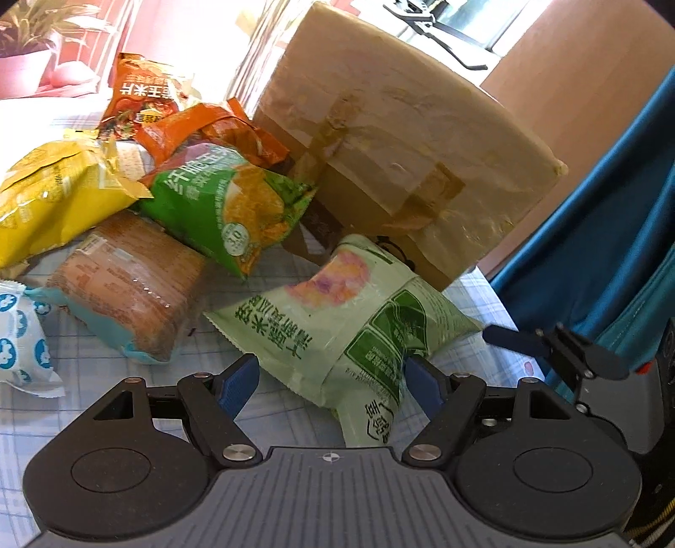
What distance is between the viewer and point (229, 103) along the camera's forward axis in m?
0.320

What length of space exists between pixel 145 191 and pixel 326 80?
189 mm

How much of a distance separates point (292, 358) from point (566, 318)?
0.473m

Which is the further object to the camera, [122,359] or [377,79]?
[377,79]

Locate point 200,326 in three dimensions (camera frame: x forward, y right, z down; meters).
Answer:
(0.200, -0.088, 0.028)

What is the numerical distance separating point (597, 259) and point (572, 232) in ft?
0.197

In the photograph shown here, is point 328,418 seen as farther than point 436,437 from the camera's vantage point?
Yes

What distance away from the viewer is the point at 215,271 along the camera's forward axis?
212mm

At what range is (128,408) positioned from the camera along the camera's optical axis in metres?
0.074

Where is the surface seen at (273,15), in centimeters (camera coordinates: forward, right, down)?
(45.2, -11.3, -53.6)

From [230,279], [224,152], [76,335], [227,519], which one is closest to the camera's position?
[227,519]

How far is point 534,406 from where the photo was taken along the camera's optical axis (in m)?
0.078

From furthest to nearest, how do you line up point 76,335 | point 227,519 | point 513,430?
point 76,335 > point 513,430 > point 227,519

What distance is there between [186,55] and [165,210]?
0.491 metres

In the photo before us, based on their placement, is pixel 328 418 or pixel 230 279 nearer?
pixel 328 418

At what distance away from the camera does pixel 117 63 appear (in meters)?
0.258

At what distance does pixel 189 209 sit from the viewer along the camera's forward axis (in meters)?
0.185

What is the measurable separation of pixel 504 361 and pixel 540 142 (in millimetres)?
280

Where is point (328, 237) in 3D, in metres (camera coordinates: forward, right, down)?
(0.316, -0.001, -0.046)

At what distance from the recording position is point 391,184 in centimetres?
26.0

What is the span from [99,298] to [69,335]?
49mm

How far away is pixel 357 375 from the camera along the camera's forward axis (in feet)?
0.551

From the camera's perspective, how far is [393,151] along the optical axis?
0.247 meters
